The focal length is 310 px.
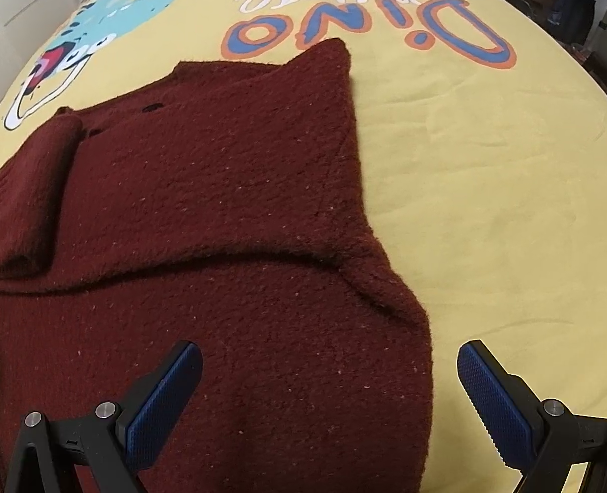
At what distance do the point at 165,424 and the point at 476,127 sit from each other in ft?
0.886

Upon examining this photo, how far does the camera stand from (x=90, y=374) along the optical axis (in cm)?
15.7

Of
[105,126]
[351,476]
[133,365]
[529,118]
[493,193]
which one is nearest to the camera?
[351,476]

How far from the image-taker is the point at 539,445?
46 millimetres

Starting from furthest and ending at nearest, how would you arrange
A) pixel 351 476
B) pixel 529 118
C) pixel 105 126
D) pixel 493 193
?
pixel 105 126 > pixel 529 118 > pixel 493 193 > pixel 351 476

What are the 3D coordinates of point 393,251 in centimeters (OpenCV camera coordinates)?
(5.3, 0.3, 17.6)

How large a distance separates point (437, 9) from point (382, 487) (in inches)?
21.02

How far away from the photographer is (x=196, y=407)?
146mm

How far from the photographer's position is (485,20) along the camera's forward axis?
30.5 centimetres

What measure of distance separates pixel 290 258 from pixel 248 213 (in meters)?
0.038

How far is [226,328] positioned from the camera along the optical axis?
162mm

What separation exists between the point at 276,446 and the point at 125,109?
0.315 meters

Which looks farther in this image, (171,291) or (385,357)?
(171,291)

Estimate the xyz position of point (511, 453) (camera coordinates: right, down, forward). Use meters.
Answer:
(0.055, 0.057, 0.055)

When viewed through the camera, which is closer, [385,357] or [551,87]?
[385,357]

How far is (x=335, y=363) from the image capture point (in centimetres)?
14.8

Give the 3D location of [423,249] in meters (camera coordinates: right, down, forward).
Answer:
(0.072, 0.002, 0.174)

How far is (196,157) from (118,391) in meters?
0.167

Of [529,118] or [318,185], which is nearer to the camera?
[318,185]

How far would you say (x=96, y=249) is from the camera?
0.191 metres

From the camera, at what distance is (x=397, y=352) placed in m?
0.147

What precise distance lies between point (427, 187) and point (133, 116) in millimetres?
261

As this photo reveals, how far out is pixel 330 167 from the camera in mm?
183
